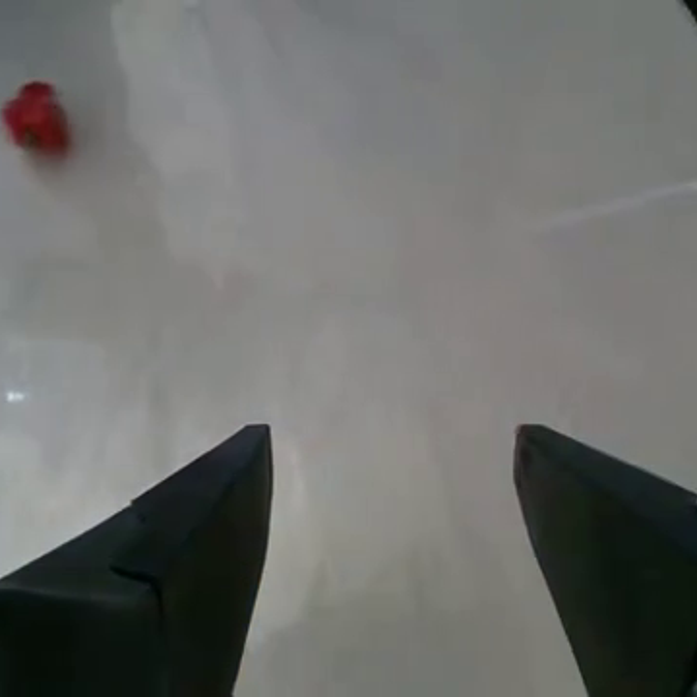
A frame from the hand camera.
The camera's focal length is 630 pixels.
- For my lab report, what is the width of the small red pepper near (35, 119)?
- 0.9 in
